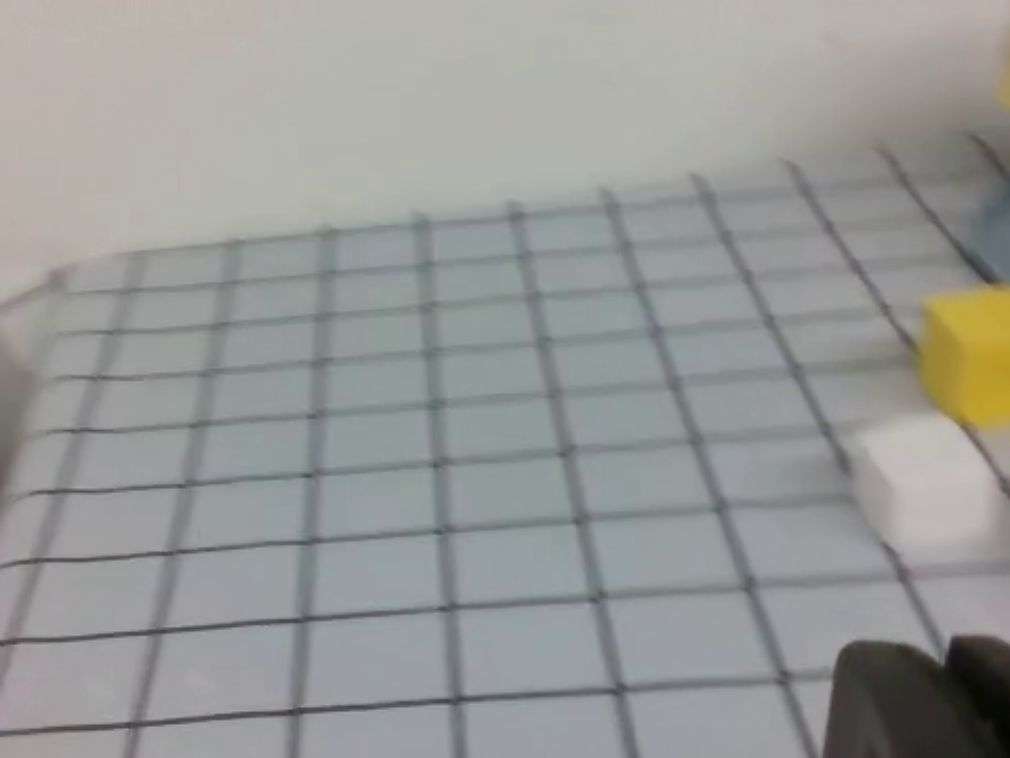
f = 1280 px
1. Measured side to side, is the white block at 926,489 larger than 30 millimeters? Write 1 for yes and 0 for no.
1
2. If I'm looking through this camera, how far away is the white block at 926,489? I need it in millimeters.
403
